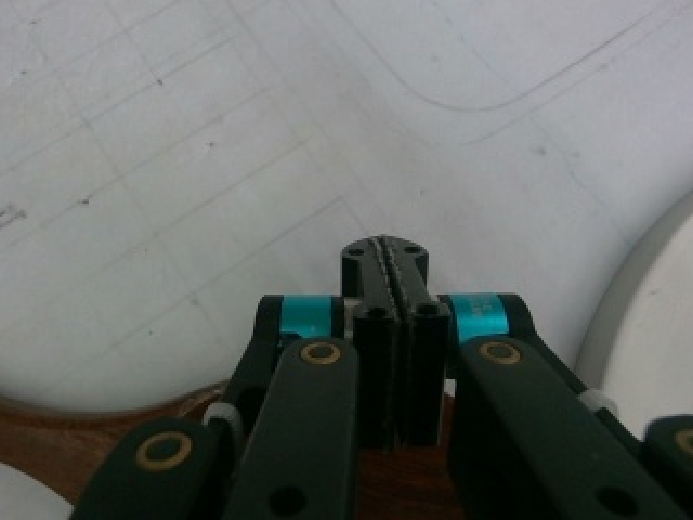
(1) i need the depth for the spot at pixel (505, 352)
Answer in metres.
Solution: Looks like 0.073 m.
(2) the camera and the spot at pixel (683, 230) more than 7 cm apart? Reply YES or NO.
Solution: YES.
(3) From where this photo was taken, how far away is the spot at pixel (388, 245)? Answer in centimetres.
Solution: I'd estimate 9.8 cm.
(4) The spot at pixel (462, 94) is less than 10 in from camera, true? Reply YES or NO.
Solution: YES.
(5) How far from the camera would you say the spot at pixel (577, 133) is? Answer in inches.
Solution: Close to 5.2 in.
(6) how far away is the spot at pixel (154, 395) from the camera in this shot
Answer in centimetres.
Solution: About 11.6 cm from the camera.
